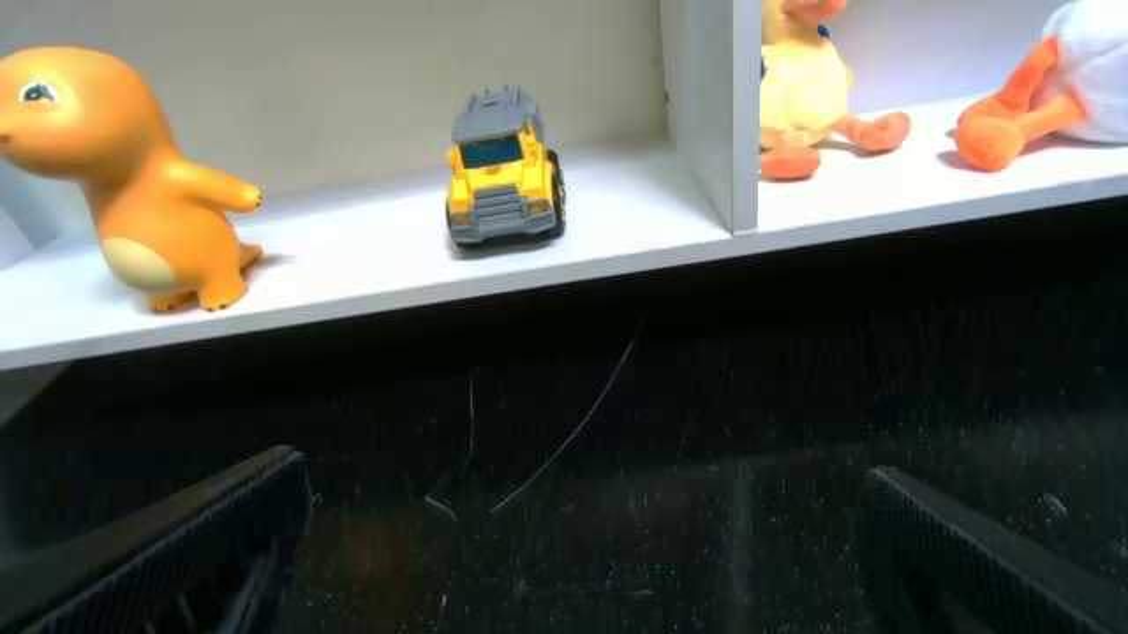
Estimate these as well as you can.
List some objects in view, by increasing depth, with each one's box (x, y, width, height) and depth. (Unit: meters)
1. orange dinosaur figurine: [0, 48, 263, 264]; 0.250 m
2. white orange plush toy: [955, 0, 173, 171]; 0.283 m
3. yellow toy truck: [446, 86, 120, 162]; 0.290 m
4. yellow duck plush toy: [760, 0, 151, 180]; 0.327 m

